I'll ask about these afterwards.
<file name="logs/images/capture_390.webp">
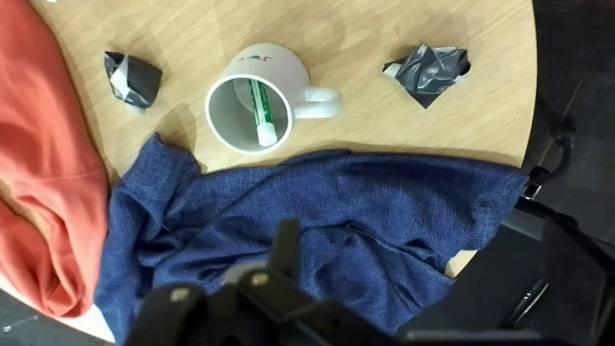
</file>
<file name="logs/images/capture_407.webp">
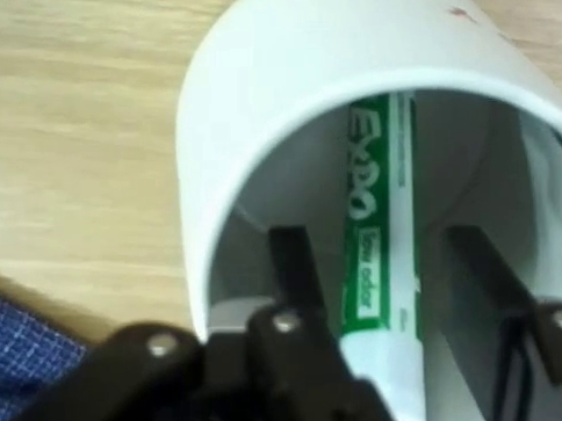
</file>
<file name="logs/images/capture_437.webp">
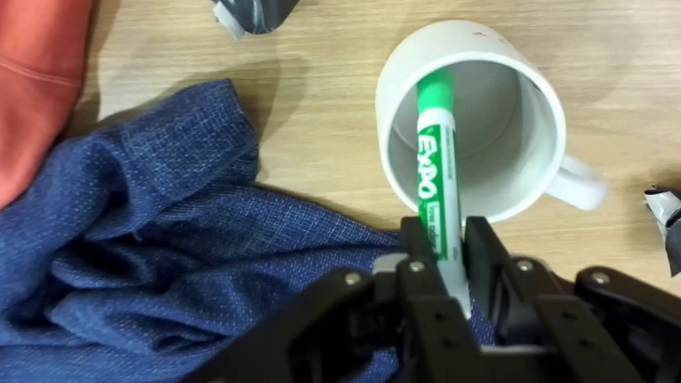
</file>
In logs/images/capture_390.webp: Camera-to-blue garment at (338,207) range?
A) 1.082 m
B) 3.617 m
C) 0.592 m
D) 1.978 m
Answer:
C
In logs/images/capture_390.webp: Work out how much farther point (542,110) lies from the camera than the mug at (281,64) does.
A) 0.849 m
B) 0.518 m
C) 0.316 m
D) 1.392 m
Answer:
A
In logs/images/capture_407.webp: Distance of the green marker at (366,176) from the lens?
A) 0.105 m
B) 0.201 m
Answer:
B
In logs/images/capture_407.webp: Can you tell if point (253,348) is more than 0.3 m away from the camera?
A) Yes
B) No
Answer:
B
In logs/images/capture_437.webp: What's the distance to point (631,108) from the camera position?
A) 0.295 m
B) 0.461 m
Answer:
A
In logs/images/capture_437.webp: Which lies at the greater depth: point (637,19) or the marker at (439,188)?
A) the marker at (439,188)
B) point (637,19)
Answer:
B
